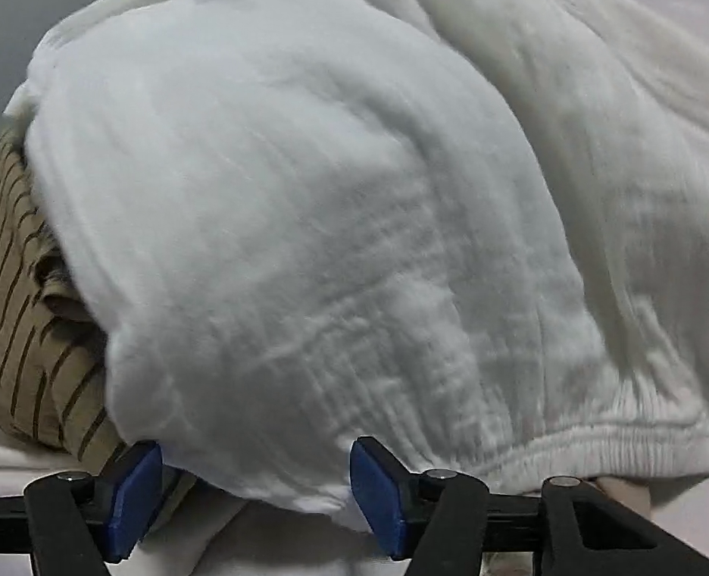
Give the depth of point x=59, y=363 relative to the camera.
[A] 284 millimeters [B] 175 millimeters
[B]
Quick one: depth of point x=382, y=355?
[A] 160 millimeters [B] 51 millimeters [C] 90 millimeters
[A]
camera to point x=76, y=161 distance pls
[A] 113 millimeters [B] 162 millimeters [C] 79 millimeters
[B]
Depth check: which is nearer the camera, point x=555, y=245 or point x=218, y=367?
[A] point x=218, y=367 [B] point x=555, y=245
[A]
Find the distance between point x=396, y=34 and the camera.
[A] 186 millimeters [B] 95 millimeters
[A]
